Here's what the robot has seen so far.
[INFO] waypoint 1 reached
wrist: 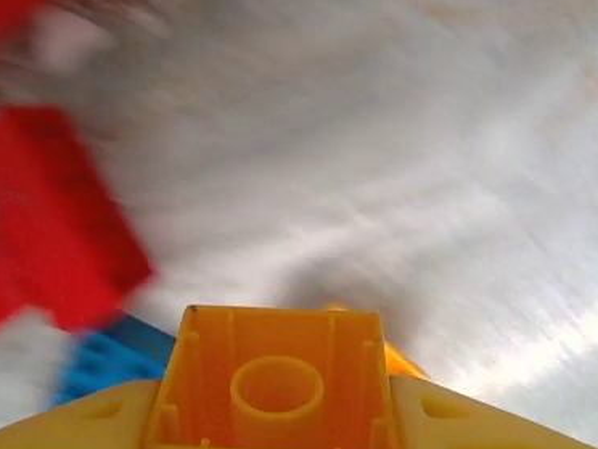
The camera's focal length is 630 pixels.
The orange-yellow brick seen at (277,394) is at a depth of 9.0 cm.
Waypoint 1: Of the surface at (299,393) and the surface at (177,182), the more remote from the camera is the surface at (177,182).
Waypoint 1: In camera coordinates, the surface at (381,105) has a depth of 17.9 cm.
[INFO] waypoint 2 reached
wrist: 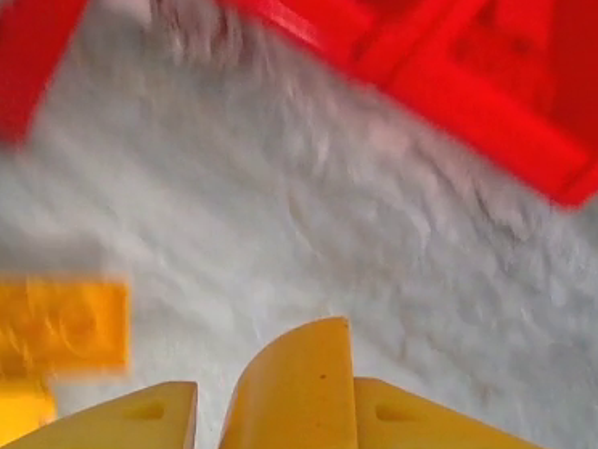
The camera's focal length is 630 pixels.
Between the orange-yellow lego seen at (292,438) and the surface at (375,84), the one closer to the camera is the orange-yellow lego seen at (292,438).
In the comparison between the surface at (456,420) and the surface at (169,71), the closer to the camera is the surface at (456,420).
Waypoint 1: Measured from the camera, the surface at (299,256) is 19.1 cm away.
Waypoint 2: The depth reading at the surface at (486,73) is 29.7 cm.
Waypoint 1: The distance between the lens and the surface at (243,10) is 17.9 cm.
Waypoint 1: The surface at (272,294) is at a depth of 19.4 cm.
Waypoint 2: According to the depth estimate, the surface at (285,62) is 27.7 cm from the camera.
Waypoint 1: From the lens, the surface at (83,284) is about 16.9 cm away.
